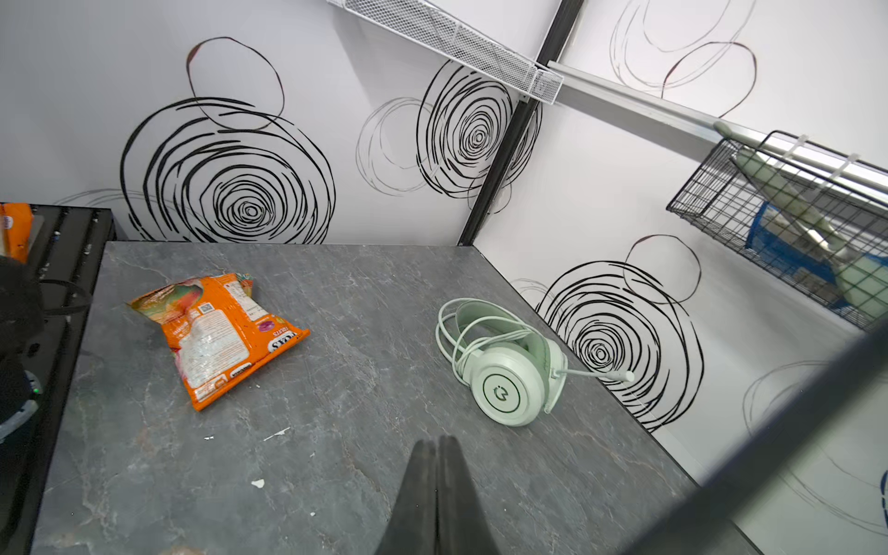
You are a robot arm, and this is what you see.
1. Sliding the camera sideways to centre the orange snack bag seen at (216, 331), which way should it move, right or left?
Left.
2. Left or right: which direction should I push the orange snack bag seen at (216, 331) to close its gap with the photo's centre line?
Right.
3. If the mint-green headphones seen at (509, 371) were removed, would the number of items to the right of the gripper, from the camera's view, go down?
Yes.
